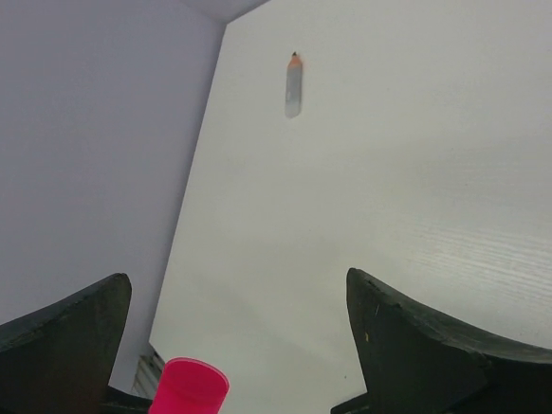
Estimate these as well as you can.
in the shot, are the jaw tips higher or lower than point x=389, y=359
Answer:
higher
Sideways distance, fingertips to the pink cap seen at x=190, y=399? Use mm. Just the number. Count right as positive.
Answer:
-17
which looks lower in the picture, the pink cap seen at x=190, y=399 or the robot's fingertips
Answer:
the pink cap seen at x=190, y=399
